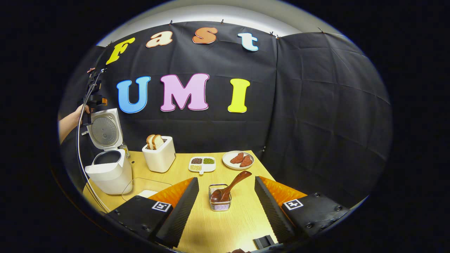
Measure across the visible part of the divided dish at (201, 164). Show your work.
Physical size ≈ 15.9 cm
Edge pixels: (188, 165), (216, 165)
Apparent size = 216 − 188 = 28 px
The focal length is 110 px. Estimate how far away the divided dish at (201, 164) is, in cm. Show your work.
Depth = focal length × physical size / apparent size = 110 × 15.9 / 28 = 62.5 cm
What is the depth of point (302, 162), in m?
0.713
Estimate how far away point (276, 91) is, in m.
0.916
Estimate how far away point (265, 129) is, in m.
1.013
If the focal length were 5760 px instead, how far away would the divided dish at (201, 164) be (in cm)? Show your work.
Depth = focal length × physical size / apparent size = 5760 × 15.9 / 28 = 3270.9 cm
